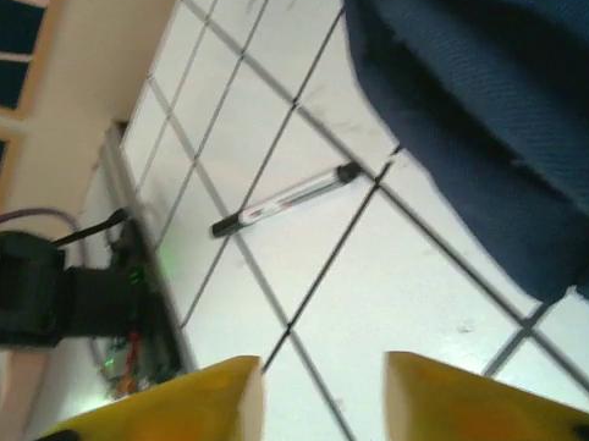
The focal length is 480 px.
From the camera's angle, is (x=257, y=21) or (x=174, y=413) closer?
(x=174, y=413)

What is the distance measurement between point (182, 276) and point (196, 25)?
0.249 metres

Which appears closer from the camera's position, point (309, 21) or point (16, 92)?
point (309, 21)

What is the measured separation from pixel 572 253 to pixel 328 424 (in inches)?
5.85

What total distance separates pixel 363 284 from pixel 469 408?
168 millimetres

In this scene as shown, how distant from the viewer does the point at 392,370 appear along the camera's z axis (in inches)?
3.20

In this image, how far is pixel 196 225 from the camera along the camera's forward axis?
1.311 ft

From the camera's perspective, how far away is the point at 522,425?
2.56 inches

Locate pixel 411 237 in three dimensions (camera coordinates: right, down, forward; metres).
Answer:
(0.053, 0.008, 0.218)

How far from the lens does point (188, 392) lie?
76 millimetres

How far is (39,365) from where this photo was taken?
0.710m

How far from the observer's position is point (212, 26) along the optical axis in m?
0.441

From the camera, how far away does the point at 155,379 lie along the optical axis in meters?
0.393

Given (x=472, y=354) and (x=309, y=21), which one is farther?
(x=309, y=21)

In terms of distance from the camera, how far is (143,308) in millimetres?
429

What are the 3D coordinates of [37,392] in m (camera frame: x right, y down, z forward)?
(-0.374, 0.251, 0.720)

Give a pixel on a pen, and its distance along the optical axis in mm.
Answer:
(285, 197), 299 mm

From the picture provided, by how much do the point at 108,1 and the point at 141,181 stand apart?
23.2 cm
